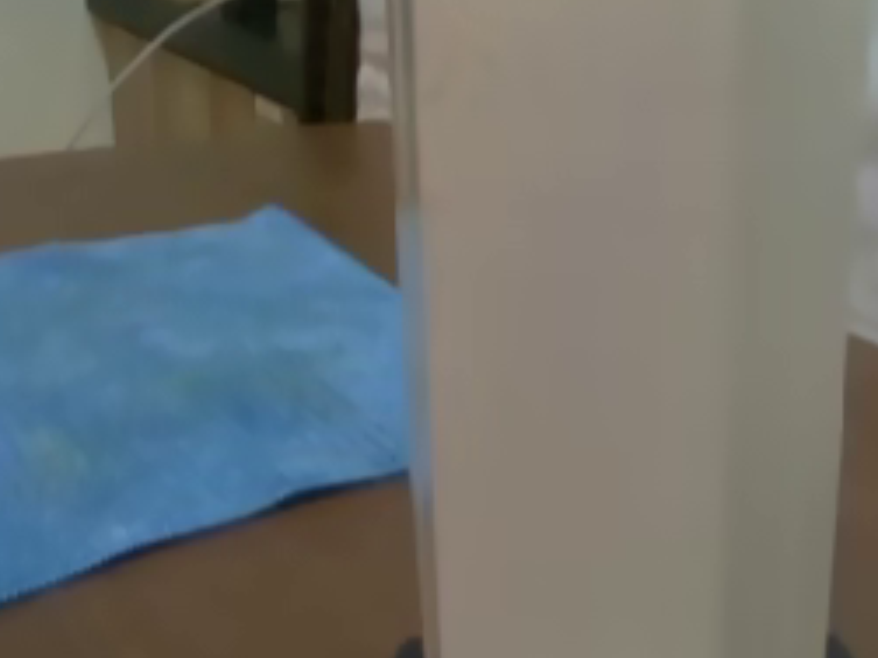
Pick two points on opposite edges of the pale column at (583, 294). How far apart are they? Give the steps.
Physical size ≈ 2.5 cm
Edge pixels: (414, 294), (841, 294)
Size in pixels = 841 - 414 = 427 px
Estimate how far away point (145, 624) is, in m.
0.355
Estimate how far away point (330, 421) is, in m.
0.472
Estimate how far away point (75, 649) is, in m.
0.342
